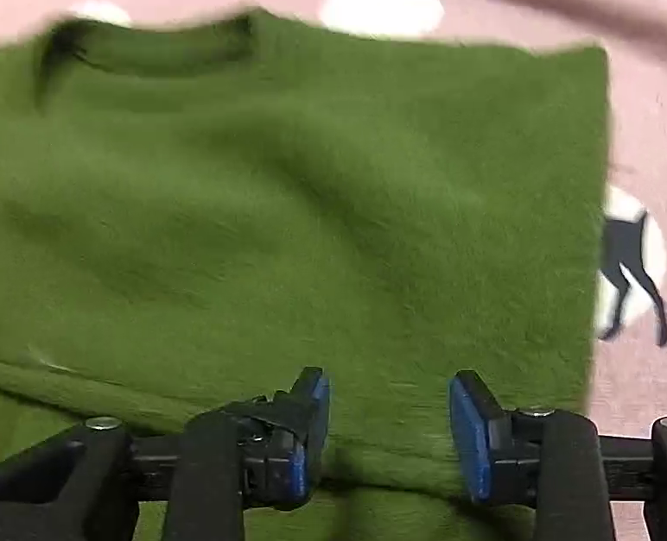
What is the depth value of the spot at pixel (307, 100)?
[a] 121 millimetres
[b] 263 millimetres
b
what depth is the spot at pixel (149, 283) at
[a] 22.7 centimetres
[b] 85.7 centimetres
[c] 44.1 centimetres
a
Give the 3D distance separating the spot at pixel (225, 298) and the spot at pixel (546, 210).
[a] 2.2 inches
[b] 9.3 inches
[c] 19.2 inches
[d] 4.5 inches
d
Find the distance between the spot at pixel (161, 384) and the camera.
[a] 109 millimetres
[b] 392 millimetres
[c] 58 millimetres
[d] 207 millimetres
d
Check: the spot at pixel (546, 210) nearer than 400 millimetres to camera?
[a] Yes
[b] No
a
